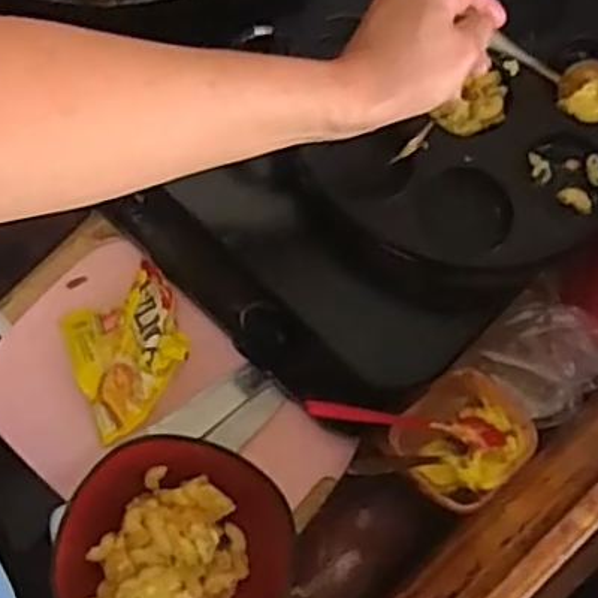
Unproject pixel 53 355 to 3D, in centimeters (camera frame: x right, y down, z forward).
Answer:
(-21.9, 5.0, 73.6)

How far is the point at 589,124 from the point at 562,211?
66 mm

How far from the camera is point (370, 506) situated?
2.224 ft

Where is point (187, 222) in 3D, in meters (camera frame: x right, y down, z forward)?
(-0.096, -0.066, 0.720)

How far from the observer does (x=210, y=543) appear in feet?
1.905

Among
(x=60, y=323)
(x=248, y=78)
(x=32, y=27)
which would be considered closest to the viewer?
(x=32, y=27)

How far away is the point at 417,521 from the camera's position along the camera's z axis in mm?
676

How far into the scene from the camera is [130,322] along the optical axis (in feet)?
2.380

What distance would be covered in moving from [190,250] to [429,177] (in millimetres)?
222

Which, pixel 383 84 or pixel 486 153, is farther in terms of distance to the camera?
pixel 486 153

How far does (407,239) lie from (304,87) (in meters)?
0.166

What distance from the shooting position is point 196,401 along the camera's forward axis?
72.9 cm

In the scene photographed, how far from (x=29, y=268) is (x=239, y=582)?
0.351m

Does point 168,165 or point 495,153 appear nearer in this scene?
point 168,165

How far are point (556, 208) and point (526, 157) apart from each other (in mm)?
44

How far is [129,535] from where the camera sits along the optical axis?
1.874 feet

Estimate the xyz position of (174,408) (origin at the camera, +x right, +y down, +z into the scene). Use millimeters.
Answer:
(-109, 96, 726)

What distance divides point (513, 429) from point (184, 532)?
29.8 centimetres

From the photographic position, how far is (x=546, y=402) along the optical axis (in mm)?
713

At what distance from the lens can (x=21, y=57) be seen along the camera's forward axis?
1.350 ft

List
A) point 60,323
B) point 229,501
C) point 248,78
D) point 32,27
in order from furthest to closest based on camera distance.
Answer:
1. point 60,323
2. point 229,501
3. point 248,78
4. point 32,27

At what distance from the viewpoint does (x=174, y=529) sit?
22.58 inches

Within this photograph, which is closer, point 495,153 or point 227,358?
point 495,153
